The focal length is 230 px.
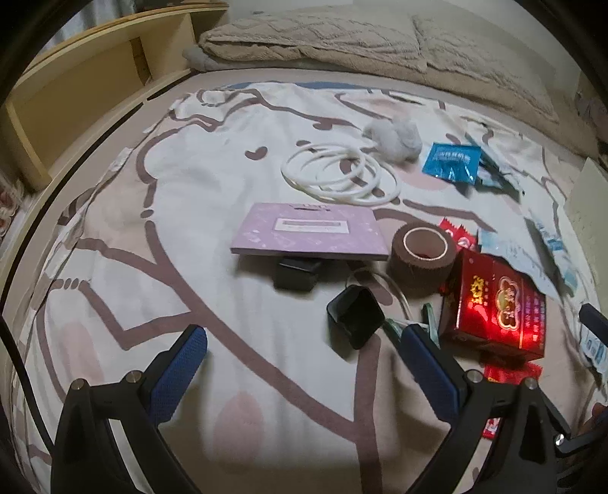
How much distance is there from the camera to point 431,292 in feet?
0.448

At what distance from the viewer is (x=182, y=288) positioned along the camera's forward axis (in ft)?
0.472

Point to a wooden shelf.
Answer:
(95, 87)

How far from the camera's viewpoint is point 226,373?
0.378 ft

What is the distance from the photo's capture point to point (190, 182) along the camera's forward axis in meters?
0.201

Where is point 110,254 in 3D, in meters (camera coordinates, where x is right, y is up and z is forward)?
(-0.166, 0.006, 0.152)

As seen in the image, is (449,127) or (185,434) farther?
(449,127)

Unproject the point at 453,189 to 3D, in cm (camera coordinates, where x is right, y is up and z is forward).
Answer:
(15.7, 7.5, 19.8)

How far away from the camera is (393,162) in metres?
0.220

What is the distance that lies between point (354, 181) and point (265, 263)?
0.117 m

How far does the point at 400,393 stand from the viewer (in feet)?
0.351

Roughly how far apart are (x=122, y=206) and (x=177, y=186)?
65 millimetres

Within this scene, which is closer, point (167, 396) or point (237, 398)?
point (167, 396)

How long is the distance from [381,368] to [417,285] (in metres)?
0.055

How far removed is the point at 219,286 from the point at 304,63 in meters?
0.703

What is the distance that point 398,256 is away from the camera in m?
0.128

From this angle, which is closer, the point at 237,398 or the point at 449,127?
the point at 237,398

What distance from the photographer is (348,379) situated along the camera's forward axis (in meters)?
0.114
